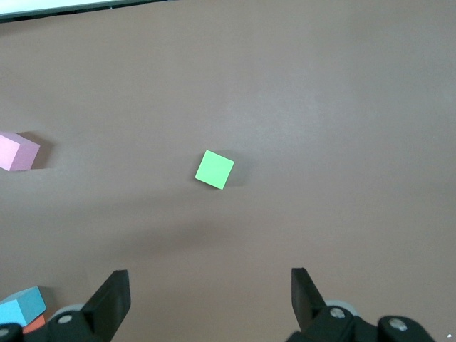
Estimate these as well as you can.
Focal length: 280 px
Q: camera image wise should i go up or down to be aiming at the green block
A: Up.
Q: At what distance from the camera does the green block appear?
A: 54.7 centimeters or so.
